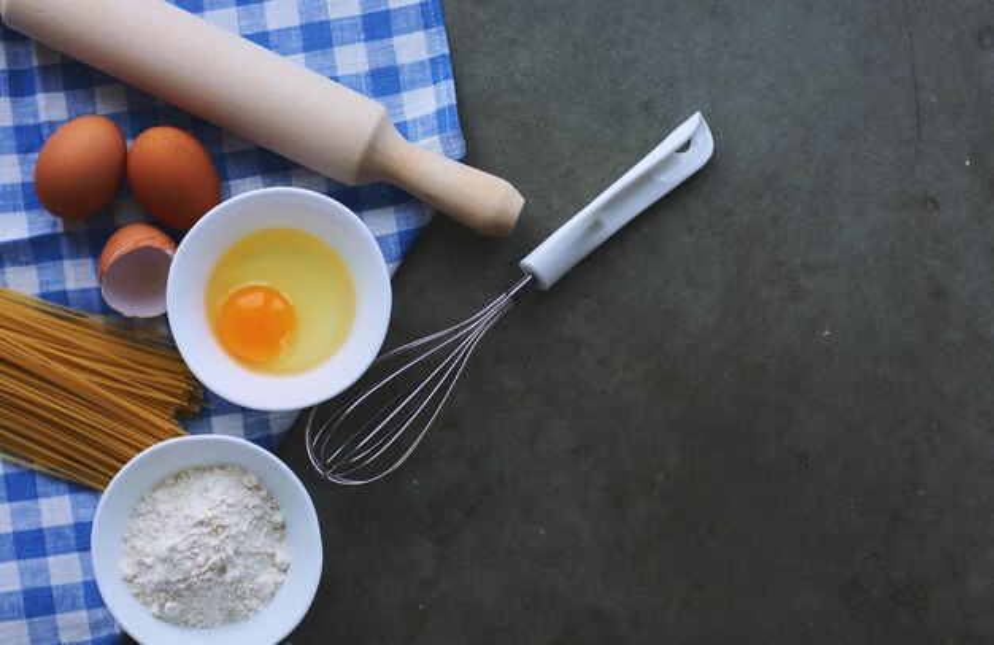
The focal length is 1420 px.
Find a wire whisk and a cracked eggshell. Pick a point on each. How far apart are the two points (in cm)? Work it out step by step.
Wire whisk: pixel (445, 355), depth ≈ 78.4 cm
Cracked eggshell: pixel (135, 270), depth ≈ 73.4 cm
Offset in the image plane ≈ 16.5 cm
Depth offset = 78.4 - 73.4 = 5.0 cm
Straight-line distance = √(offset in the image plane² + depth offset²) = √(16.5² + 5.0²) = 17.2 cm
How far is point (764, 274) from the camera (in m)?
0.791
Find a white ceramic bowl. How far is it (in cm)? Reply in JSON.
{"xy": [267, 218], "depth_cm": 72.5}
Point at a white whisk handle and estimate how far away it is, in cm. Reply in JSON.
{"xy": [623, 202], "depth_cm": 76.8}
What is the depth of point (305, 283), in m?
0.738
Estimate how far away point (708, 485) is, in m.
0.792
